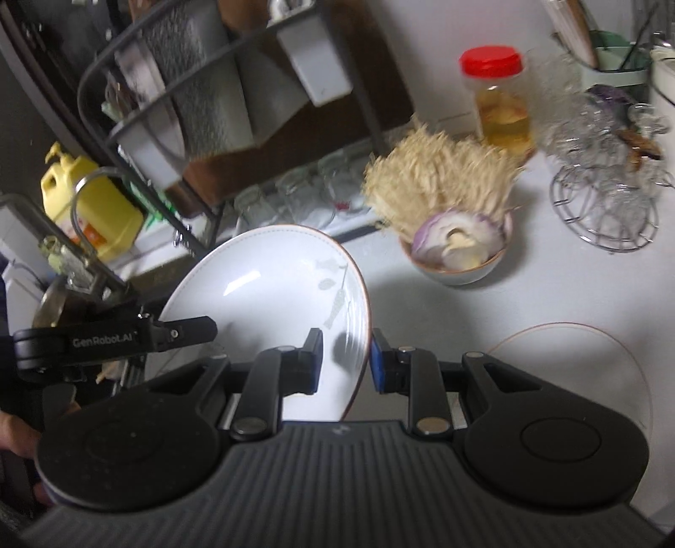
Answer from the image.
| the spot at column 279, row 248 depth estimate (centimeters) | 20.0 |
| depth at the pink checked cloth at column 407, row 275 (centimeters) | Not visible |
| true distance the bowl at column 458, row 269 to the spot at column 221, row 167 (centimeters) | 35.7 |
